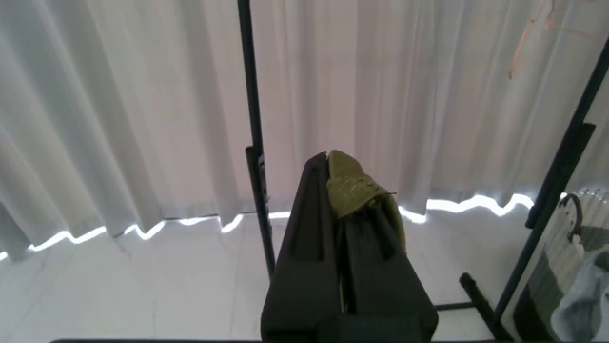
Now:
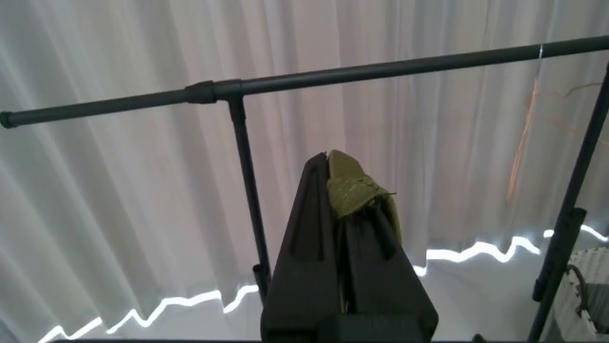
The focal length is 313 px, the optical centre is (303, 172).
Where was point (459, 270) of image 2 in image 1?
[456, 220]
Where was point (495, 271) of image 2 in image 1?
[491, 223]
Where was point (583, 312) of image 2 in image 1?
[575, 236]
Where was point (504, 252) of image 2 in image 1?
[502, 205]
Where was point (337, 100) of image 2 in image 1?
[351, 20]
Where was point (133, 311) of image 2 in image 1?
[135, 224]
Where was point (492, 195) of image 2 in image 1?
[500, 146]
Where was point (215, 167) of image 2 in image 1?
[223, 82]
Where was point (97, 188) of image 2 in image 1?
[104, 91]
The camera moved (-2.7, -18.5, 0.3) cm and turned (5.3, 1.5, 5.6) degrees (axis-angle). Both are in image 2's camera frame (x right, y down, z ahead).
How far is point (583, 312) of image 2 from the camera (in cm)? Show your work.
Same point in image 1: (575, 236)
Lens distortion: small
Without the rotation = (575, 236) rotated by (-5.3, -1.5, -5.6) degrees = (572, 238)
Shift in y = 238 − 312 = -74 px
Pixels from centre = 238 − 172 = 66 px
Depth = (focal length × move down − pixels from centre × move ahead) / shift = (313 × (-18.5) − 66 × 0.3) / (-74) = (-5790.5 − 19.8) / (-74) = -5810.3 / (-74) = 78.5 cm
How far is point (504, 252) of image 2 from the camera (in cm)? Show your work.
Same point in image 1: (502, 205)
Lens distortion: small
Without the rotation = (502, 205) rotated by (-5.3, -1.5, -5.6) degrees = (496, 215)
Shift in y = 215 − 252 = -37 px
Pixels from centre = 215 − 172 = 43 px
Depth = (focal length × move down − pixels from centre × move ahead) / shift = (313 × (-18.5) − 43 × 0.3) / (-37) = (-5790.5 − 12.9) / (-37) = -5803.4 / (-37) = 156.8 cm
